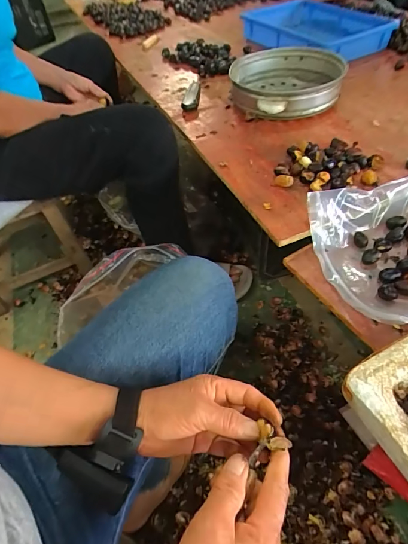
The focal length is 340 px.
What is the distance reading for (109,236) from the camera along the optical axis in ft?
3.471

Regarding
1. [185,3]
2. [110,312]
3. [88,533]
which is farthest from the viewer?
[185,3]

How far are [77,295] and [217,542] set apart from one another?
16.59 inches

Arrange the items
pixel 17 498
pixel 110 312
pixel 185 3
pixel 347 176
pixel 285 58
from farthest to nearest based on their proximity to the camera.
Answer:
pixel 185 3
pixel 285 58
pixel 347 176
pixel 110 312
pixel 17 498

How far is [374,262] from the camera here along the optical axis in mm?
480

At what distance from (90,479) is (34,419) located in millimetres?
77

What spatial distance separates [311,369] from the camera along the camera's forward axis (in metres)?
0.762

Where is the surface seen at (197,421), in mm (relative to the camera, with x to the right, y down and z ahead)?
(-6, 132, 300)

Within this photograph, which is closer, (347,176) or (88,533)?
(88,533)

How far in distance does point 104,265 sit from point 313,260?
334mm

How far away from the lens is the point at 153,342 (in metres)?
0.381

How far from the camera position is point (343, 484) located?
60.1 centimetres

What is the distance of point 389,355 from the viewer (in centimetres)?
35.7

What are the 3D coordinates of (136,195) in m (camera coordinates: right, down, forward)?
(-0.138, -0.155, 0.694)

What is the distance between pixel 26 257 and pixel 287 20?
1.098 m

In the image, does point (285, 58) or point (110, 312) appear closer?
point (110, 312)

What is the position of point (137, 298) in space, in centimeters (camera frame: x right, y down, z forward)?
(-7.9, 3.1, 41.0)

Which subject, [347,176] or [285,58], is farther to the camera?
[285,58]

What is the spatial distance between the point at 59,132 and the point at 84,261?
429 mm

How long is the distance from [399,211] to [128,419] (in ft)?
1.604

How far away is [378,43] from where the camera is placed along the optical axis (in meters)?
0.886

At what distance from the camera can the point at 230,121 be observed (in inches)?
27.88

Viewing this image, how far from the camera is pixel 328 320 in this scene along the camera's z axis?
0.861 metres
